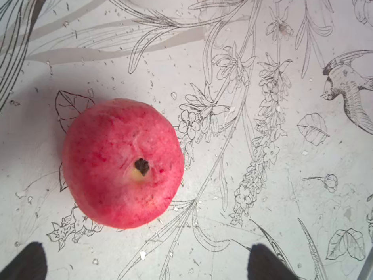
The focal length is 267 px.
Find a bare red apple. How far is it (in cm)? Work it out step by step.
Location: (122, 162)
Edges: (96, 104), (150, 221)
Span in pixels = √((150 − 96)² + (221 − 104)²) = 129 px
Physical span ≈ 6.6 cm
Depth = focal length × physical span ÷ span in pixels = 267 × 6.6 ÷ 129 = 13.7 cm
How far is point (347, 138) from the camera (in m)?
0.308
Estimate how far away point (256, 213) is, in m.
0.249
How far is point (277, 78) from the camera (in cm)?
27.5
